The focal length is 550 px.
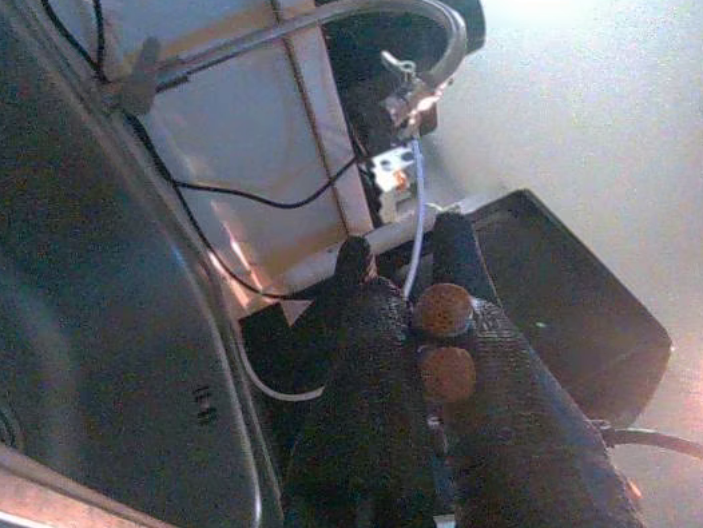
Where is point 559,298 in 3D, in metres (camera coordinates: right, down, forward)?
(0.229, 0.039, 0.590)

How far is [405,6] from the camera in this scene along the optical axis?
47.7 cm

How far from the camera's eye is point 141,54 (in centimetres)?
46.4

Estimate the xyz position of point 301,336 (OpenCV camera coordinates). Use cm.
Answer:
(-6.0, 8.8, 65.6)

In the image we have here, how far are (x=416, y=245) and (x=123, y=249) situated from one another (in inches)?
11.91

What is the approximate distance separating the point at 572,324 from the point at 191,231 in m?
0.46

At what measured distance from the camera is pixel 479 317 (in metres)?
0.08

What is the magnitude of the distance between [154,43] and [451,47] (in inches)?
9.91

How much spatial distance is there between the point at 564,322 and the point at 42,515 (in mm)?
515

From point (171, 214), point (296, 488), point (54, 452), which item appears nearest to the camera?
point (296, 488)

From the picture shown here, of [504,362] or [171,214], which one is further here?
[171,214]

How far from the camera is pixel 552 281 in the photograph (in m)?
0.60

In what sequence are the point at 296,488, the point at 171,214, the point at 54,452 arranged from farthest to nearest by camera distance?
the point at 171,214, the point at 54,452, the point at 296,488

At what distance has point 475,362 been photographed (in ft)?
0.23

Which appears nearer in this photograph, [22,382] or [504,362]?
[504,362]

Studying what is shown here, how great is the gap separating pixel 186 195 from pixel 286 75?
0.20 m

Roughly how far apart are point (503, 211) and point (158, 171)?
0.41m

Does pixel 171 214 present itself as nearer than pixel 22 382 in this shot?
No

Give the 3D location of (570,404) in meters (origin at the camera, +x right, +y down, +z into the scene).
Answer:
(0.027, 0.018, 0.067)

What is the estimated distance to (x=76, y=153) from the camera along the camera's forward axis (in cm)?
48.4

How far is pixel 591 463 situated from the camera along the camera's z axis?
6.0 centimetres

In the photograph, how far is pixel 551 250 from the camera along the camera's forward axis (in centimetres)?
62.6

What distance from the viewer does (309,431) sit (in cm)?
6.5
